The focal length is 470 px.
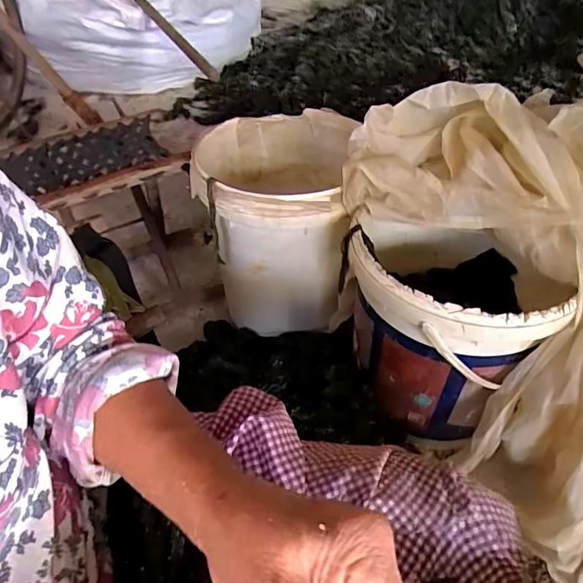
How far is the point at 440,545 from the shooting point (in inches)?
12.93

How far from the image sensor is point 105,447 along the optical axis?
0.857 ft

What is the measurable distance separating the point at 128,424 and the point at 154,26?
131.7 centimetres

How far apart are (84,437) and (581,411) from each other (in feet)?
1.671

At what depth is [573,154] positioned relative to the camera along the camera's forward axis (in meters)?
0.597

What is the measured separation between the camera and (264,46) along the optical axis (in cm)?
158.1

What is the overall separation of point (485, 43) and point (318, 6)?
0.794 metres

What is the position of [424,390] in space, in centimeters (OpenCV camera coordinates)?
(18.3, 13.6, 64.6)

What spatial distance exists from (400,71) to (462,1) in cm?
91.1

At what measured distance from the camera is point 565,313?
20.85 inches

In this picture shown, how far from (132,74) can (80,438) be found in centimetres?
141.2

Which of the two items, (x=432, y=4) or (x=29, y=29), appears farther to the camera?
(x=432, y=4)

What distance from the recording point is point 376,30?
2014 millimetres

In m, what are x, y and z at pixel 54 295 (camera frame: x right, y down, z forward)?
(-0.139, 0.002, 0.275)

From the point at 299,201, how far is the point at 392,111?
18.3 centimetres

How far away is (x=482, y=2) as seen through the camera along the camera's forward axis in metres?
2.029

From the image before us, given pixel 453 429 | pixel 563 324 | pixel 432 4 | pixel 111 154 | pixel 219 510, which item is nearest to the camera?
pixel 219 510

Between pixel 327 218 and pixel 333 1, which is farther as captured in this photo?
pixel 333 1

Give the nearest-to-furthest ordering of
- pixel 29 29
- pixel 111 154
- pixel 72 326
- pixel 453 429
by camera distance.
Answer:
pixel 72 326 < pixel 453 429 < pixel 111 154 < pixel 29 29

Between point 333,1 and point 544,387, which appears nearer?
point 544,387

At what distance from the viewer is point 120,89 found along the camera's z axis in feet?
4.613

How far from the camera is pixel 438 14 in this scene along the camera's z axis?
1.986m

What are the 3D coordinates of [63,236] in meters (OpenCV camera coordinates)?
(-0.145, -0.035, 0.297)
